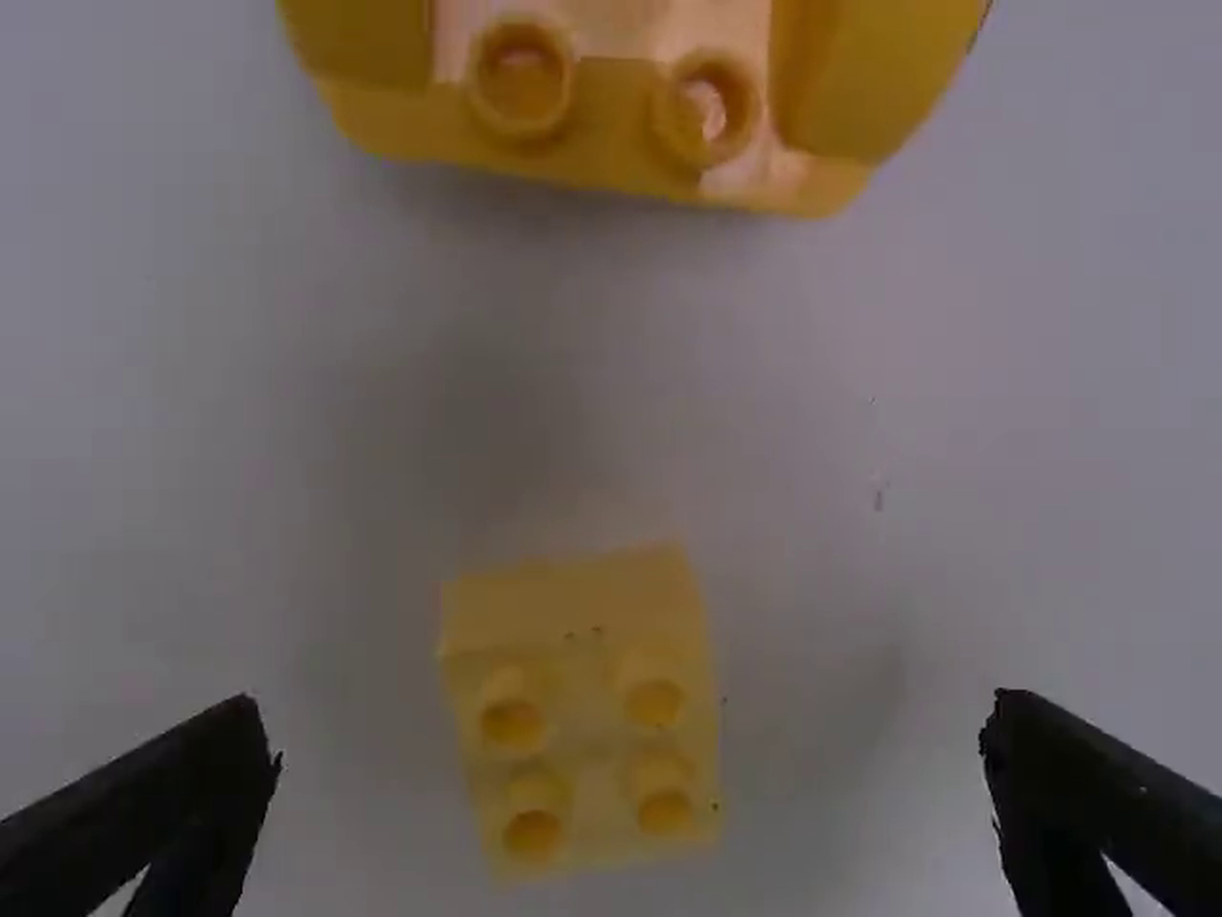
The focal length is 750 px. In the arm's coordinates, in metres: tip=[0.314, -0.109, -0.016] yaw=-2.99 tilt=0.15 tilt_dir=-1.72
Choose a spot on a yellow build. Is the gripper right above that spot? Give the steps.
Yellow build: pixel (650, 125)
Spot straight below the gripper: (631, 736)
Gap right in the image ≈ 0.002 m
Gap up in the image ≈ 0.072 m
Image right, in the arm's axes = (cos(yaw), sin(yaw)) = (cos(-2.99), sin(-2.99)) = (-0.989, -0.151)
Image up, in the arm's axes = (-sin(yaw), cos(yaw)) = (0.151, -0.989)
Move = gap right × image right + gap up × image up = 0.002 × (-0.989, -0.151) + 0.072 × (0.151, -0.989) = (0.009, -0.072) m
Goal = tip + move = (0.314, -0.109) + (0.009, -0.072) = (0.323, -0.181) m
Length of the move = √(0.009² + (-0.072)²) = 0.073 m
Lined up (within 0.02 m)? 0.073 ≥ 0.02, so no
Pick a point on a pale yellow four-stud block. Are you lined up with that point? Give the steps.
Pale yellow four-stud block: pixel (585, 719)
Spot straight below the gripper: (631, 736)
Gap right in the image ≈ -0.006 m
Gap up in the image ≈ 0.007 m
Image right, in the arm's axes = (cos(yaw), sin(yaw)) = (cos(-2.99), sin(-2.99)) = (-0.989, -0.151)
Image up, in the arm's axes = (-sin(yaw), cos(yaw)) = (0.151, -0.989)
Move = gap right × image right + gap up × image up = -0.006 × (-0.989, -0.151) + 0.007 × (0.151, -0.989) = (0.007, -0.006) m
Goal = tip + move = (0.314, -0.109) + (0.007, -0.006) = (0.321, -0.115) m
Length of the move = √(0.007² + (-0.006)²) = 0.009 m
Lined up (within 0.02 m)? 0.009 < 0.02, so yes
